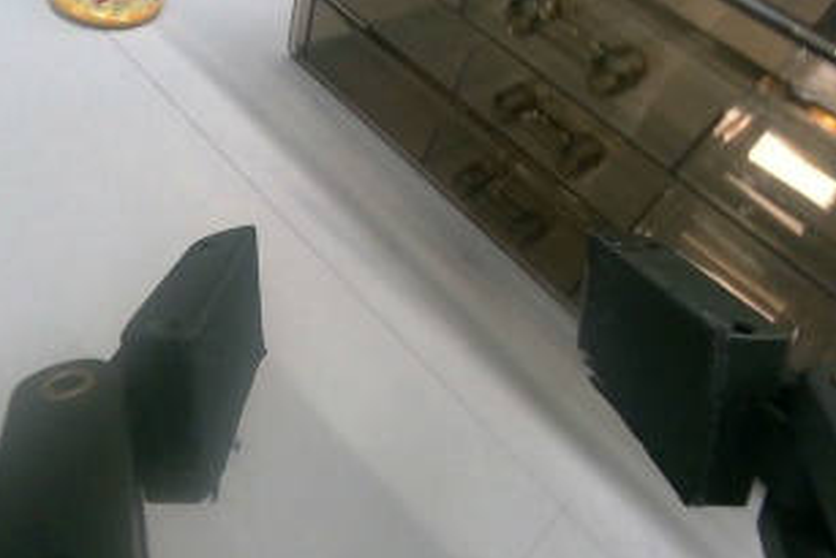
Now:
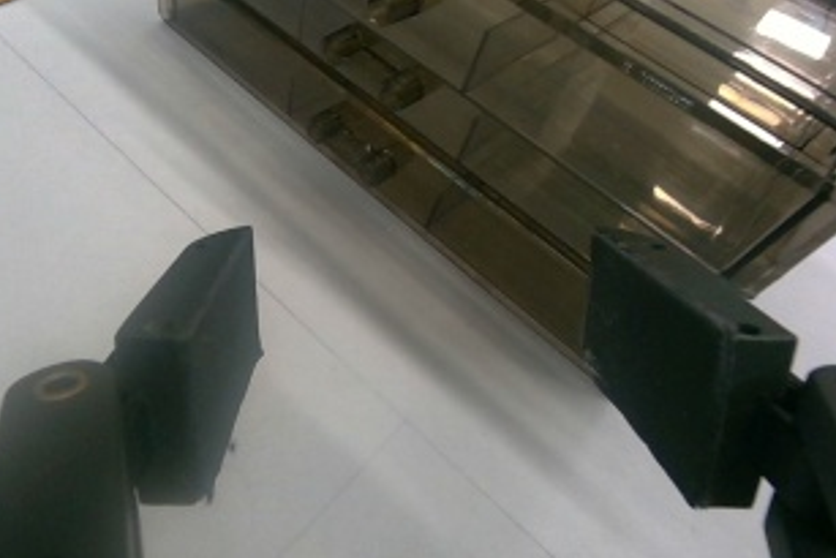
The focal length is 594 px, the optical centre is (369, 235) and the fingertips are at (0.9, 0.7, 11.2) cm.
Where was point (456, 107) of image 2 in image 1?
[638, 177]
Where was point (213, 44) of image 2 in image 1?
[342, 83]
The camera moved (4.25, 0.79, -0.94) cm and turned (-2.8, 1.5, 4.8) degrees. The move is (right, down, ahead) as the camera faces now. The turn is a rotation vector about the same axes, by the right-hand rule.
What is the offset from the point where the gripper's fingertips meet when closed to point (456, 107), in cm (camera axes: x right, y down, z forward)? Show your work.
Same point in image 1: (638, 177)
Lens distortion: small
With the camera's turn undone = (638, 177) rotated by (2.8, -1.5, -4.8) degrees = (614, 127)
Disparity in x = 614 - 456 = 158 px
Pixels from centre = 614 - 369 = 245 px
Depth = (focal length * move right - pixels from centre * move ahead) / disparity = (594 * 4.25 - 245 * (-0.94)) / 158 = (2524.5 - (-230.3)) / 158 = 2754.8 / 158 = 17.4 cm
Right of the camera = (x - centre x) * depth / focal length = (456 - 369) * 17.4 / 594 = 2.5 cm
Down from the camera = (y - centre y) * depth / focal length = (107 - 235) * 17.4 / 594 = -3.7 cm
From the fingertips = (right, down, depth) - fingertips = (2.5, -3.7, 17.4) - (0.9, 0.7, 11.2) = (1.6, -4.4, 6.2) cm
Between the fingers? no
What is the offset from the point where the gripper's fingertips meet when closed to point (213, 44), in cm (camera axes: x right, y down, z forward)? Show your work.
Same point in image 1: (342, 83)
Lens distortion: small
With the camera's turn undone = (342, 83) rotated by (2.8, -1.5, -4.8) degrees = (312, 55)
Disparity in x = 312 - 213 = 99 px
Pixels from centre = 312 - 369 = -57 px
Depth = (focal length * move right - pixels from centre * move ahead) / disparity = (594 * 4.25 - (-57) * (-0.94)) / 99 = (2524.5 - 53.58) / 99 = 2470.92 / 99 = 25.0 cm
Right of the camera = (x - centre x) * depth / focal length = (213 - 369) * 25.0 / 594 = -6.6 cm
Down from the camera = (y - centre y) * depth / focal length = (44 - 235) * 25.0 / 594 = -8.0 cm
From the fingertips = (right, down, depth) - fingertips = (-6.6, -8.0, 25.0) - (0.9, 0.7, 11.2) = (-7.5, -8.7, 13.8) cm
Between the fingers? no
